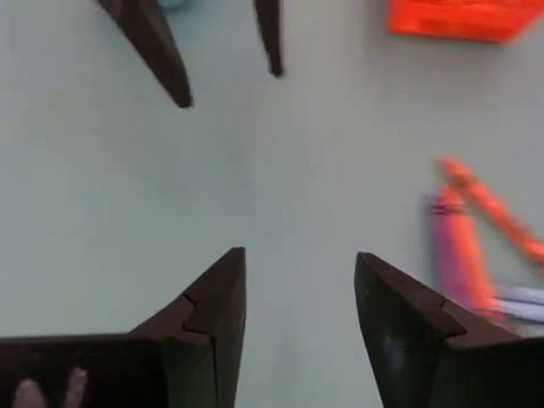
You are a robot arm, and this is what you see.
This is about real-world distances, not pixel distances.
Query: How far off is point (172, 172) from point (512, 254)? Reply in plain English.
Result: About 20.5 cm.
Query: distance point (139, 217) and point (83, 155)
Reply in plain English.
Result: roughly 6.0 cm
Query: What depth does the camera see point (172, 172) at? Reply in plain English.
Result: Around 22.7 cm.
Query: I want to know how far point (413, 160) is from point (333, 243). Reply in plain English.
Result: It comes to 7.8 cm.
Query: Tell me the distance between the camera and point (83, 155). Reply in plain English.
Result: Roughly 23.0 cm from the viewpoint.
